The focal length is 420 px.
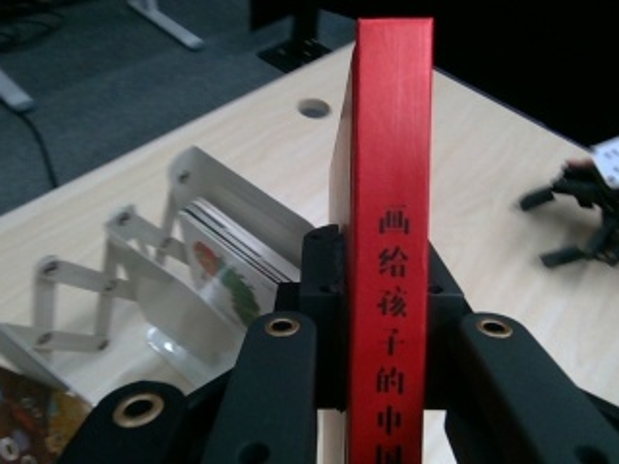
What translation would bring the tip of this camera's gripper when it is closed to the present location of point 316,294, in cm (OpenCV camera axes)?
(-1.2, 0.4, -3.3)

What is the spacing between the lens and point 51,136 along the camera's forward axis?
4.813 feet

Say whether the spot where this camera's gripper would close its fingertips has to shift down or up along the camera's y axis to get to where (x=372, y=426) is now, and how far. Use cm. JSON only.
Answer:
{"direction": "down", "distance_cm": 2.4}

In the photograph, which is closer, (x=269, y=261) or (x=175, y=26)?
(x=269, y=261)

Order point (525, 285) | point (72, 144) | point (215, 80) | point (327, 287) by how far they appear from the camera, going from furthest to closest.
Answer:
1. point (215, 80)
2. point (72, 144)
3. point (525, 285)
4. point (327, 287)

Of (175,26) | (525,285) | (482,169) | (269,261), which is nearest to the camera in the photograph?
(269,261)

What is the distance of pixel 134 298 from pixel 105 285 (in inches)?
1.66

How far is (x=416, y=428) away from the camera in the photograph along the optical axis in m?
0.069

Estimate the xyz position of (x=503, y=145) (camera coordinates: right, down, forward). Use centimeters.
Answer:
(28.7, -12.7, 60.7)

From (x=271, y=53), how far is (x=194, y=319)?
6.011 feet

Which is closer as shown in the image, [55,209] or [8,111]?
[55,209]

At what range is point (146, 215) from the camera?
0.464 meters

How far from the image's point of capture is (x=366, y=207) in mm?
68

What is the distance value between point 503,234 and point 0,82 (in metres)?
1.810

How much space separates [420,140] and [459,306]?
32mm

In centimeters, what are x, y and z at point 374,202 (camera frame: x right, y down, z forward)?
(1.1, -0.5, 6.8)

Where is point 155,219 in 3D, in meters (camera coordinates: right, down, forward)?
(-0.166, -0.014, 0.461)

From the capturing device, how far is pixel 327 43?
2.026m

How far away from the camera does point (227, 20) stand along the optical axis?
82.52 inches

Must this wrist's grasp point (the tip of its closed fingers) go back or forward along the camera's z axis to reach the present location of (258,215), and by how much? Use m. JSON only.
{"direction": "forward", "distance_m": 0.176}

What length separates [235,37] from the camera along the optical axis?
1997 mm

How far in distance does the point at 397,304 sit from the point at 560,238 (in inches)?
20.71

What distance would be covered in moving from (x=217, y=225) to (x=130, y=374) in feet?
0.527

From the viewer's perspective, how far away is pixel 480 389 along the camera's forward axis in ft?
0.200

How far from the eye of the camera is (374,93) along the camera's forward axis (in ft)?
0.221

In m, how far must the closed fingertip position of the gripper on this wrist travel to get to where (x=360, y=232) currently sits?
0.046

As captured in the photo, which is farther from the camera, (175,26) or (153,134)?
(175,26)
